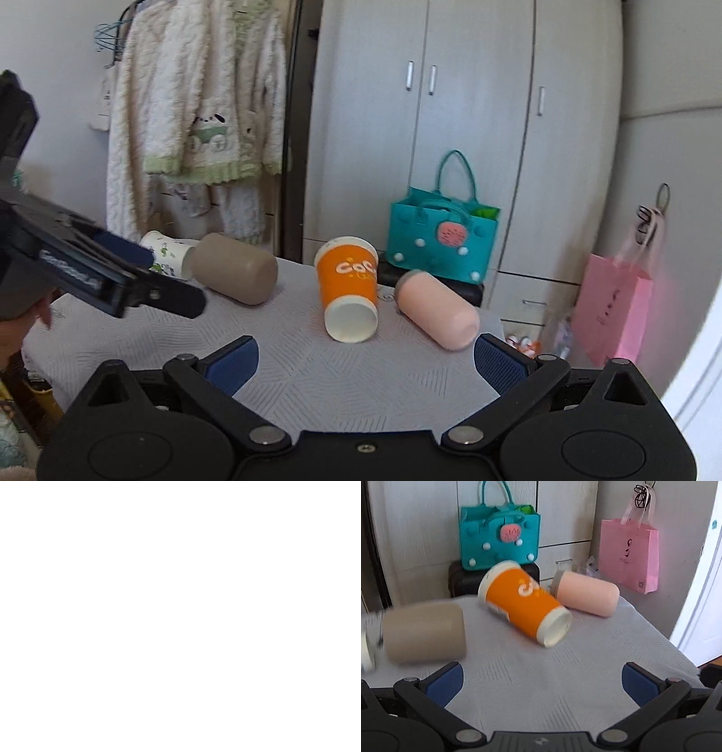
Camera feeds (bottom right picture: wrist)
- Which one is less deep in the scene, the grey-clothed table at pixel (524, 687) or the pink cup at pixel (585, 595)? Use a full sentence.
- Of the grey-clothed table at pixel (524, 687) and the pink cup at pixel (585, 595), the shallower in depth is the grey-clothed table.
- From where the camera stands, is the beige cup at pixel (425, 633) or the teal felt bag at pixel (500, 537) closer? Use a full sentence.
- Comparing how far the beige cup at pixel (425, 633) and the teal felt bag at pixel (500, 537) are from the camera, the nearer is the beige cup.
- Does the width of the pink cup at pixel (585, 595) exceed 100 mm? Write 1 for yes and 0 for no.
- 0
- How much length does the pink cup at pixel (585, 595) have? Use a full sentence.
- The longest measurement of the pink cup at pixel (585, 595) is around 118 mm.
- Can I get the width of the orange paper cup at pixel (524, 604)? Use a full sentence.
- The width of the orange paper cup at pixel (524, 604) is 68 mm.
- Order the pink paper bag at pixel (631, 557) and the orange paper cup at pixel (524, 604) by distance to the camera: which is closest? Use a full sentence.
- Between the pink paper bag at pixel (631, 557) and the orange paper cup at pixel (524, 604), the lens is nearest to the orange paper cup.
